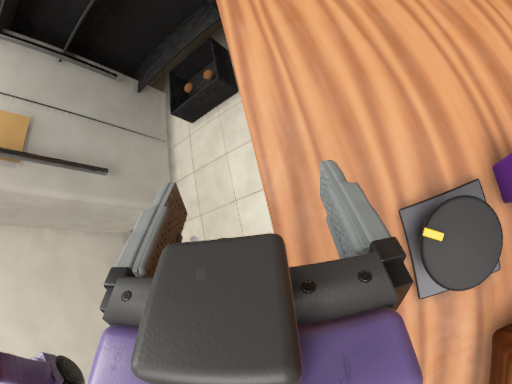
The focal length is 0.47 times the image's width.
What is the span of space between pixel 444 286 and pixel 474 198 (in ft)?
0.30

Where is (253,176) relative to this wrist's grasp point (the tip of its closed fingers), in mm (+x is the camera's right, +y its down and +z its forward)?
(-10, -88, 1231)

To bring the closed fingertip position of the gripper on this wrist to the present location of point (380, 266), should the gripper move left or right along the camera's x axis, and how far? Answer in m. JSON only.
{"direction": "right", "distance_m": 0.044}

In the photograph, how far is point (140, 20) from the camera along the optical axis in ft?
4.56

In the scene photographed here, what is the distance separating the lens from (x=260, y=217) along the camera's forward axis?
4.360 feet

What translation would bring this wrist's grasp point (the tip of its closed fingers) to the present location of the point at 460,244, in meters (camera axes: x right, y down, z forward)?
(0.201, 0.053, 0.008)

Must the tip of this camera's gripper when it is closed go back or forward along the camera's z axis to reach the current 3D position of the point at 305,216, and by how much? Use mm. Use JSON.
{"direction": "forward", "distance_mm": 169}

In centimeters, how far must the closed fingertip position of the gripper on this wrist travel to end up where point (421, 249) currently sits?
18.0

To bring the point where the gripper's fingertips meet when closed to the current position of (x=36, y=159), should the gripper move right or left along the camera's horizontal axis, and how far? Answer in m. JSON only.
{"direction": "left", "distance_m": 1.136}

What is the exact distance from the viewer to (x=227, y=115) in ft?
5.15

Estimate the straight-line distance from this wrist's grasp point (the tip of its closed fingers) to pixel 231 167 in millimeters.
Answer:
1349

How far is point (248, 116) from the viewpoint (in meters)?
0.41

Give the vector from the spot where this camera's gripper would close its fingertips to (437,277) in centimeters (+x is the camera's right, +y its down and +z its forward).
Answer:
(18.1, 8.5, 1.6)

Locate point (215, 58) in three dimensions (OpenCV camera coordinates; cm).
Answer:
(-27.3, -90.1, 141.9)

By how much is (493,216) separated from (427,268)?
0.288 ft

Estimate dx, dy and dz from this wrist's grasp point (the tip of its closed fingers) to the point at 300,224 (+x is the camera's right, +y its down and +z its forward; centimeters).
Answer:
(6.7, 4.8, 17.2)

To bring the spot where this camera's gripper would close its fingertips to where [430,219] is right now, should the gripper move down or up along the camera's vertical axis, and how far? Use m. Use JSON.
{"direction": "down", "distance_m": 0.029}

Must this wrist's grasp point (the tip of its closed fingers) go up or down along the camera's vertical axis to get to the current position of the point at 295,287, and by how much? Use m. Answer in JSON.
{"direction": "down", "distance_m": 0.030}

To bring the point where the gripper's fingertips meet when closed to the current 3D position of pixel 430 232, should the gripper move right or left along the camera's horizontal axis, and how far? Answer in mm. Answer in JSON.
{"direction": "right", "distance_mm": 170}

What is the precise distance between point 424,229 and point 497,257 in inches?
3.61
